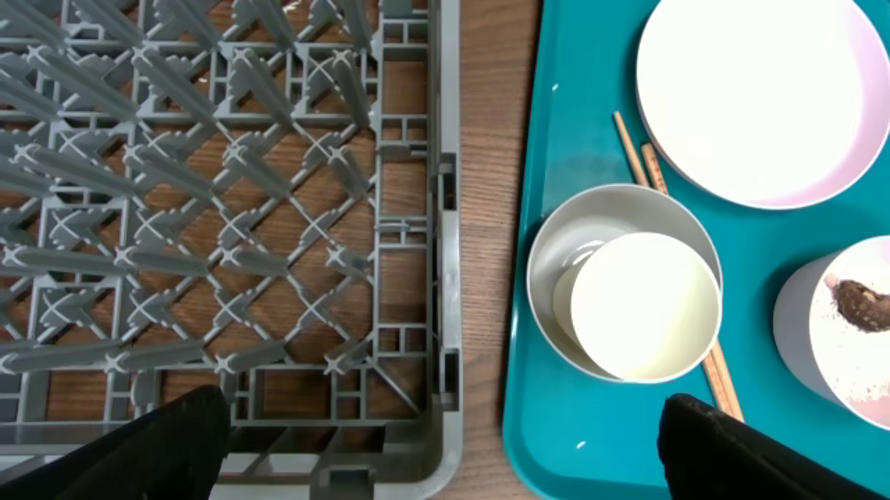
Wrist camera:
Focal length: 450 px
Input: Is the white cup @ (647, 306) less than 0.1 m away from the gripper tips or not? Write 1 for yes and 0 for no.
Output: 0
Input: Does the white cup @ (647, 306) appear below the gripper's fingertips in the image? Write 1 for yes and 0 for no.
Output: 0
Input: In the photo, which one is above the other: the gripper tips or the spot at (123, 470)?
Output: the gripper tips
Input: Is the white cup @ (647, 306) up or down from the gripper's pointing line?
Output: down
